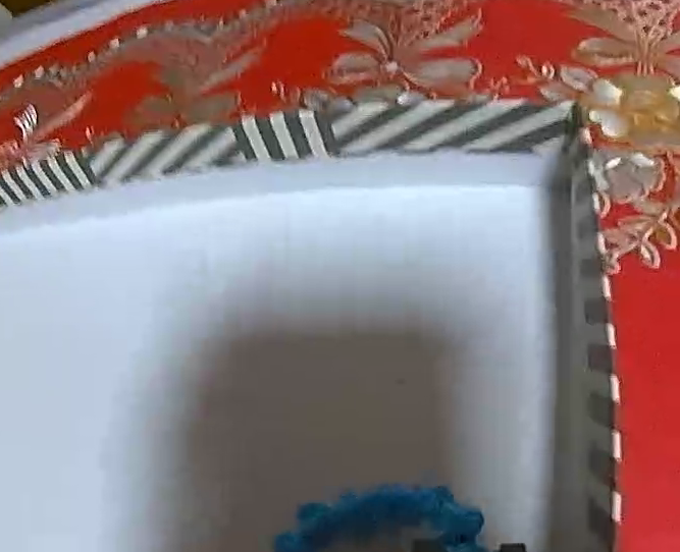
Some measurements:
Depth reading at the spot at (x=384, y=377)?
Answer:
0.174 metres
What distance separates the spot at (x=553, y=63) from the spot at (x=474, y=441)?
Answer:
0.169 metres
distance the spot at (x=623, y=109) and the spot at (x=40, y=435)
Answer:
0.245 metres
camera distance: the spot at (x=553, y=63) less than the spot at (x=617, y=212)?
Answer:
no
